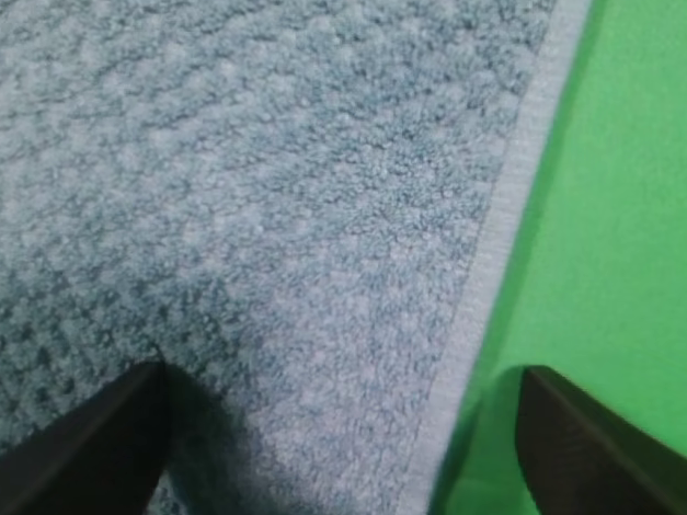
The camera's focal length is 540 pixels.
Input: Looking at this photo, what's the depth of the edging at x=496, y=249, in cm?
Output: Maybe 11.8 cm.
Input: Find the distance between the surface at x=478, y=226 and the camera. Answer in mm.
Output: Depth: 118 mm.
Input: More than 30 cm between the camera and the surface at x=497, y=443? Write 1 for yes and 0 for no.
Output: 0
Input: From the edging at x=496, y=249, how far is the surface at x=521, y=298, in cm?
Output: My estimate is 1.3 cm.
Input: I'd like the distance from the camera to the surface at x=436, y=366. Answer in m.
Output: Roughly 0.123 m.
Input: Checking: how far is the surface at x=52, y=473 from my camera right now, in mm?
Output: 75 mm or so.
